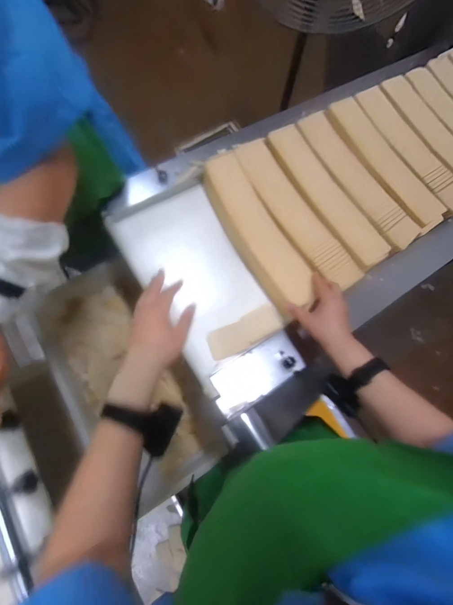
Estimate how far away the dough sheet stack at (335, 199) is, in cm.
65.3
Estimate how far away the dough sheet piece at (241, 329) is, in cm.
58.1
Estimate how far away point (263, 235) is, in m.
0.589
